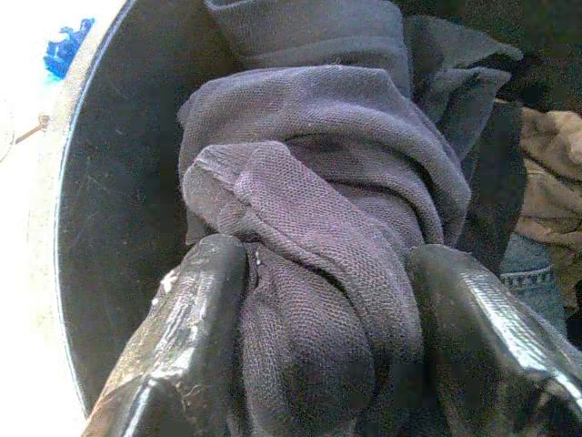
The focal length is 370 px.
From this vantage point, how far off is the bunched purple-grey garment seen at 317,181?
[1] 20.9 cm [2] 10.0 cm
2
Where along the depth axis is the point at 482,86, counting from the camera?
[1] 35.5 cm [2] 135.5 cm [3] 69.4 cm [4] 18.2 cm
4
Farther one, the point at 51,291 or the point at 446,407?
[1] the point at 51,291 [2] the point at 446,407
1
